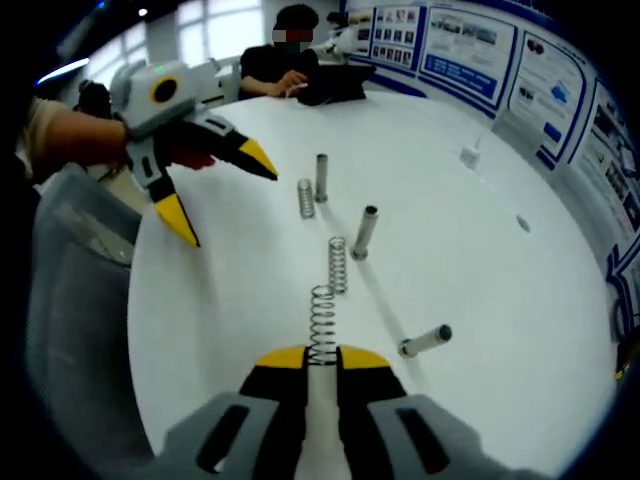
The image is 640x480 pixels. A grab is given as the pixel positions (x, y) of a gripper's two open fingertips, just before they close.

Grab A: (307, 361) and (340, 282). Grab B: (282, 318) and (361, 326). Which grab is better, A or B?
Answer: B

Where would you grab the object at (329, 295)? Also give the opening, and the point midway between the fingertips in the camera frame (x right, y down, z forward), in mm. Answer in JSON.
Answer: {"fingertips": [[295, 310], [349, 318]], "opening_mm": 43, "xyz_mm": [-1, 53, 160]}

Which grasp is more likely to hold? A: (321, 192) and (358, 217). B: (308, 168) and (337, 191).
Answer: B

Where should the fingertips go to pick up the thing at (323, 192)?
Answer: [[303, 172], [335, 191]]

